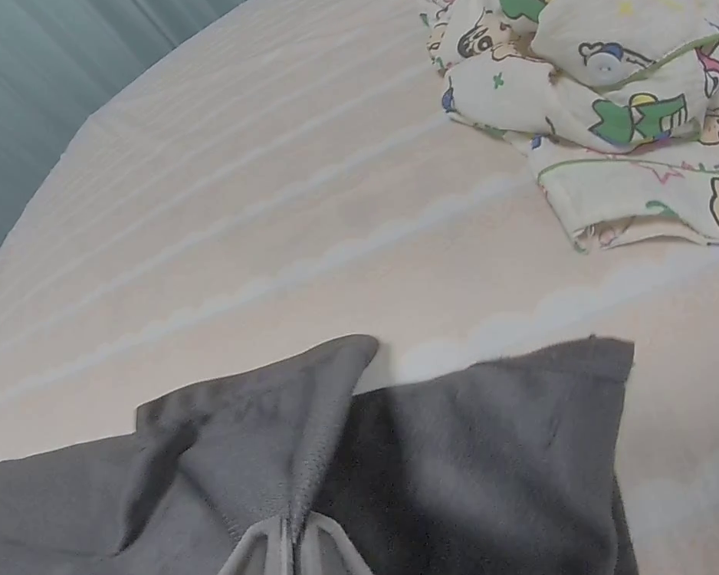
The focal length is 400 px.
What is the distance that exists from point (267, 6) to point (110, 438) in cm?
87.8

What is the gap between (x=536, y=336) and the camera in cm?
14.7

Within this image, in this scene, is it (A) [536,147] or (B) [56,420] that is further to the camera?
(B) [56,420]

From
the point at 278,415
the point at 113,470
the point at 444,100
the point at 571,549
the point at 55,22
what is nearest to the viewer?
the point at 571,549

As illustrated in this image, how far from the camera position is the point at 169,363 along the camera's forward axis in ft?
0.714

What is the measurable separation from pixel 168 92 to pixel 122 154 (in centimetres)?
19.0

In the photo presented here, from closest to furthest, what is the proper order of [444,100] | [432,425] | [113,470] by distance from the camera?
[432,425], [113,470], [444,100]

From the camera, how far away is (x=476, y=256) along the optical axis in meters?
0.179

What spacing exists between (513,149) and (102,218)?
0.441 meters

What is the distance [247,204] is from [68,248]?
0.318 meters

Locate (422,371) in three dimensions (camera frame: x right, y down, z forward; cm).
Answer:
(2.6, 3.3, 15.7)

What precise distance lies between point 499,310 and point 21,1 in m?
1.857

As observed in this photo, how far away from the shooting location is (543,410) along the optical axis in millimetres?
108

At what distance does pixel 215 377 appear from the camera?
0.645 feet

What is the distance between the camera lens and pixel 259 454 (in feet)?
0.444

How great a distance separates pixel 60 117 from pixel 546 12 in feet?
6.305

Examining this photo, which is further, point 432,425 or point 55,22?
point 55,22

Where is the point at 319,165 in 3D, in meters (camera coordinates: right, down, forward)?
(-0.026, -0.084, 0.271)

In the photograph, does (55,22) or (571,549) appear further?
(55,22)

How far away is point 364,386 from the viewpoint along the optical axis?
0.161 m

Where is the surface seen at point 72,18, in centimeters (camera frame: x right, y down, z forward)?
(-100.8, -103.7, 107.4)

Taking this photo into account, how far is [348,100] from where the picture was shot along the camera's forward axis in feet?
1.019

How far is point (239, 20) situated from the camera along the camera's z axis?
2.569 feet
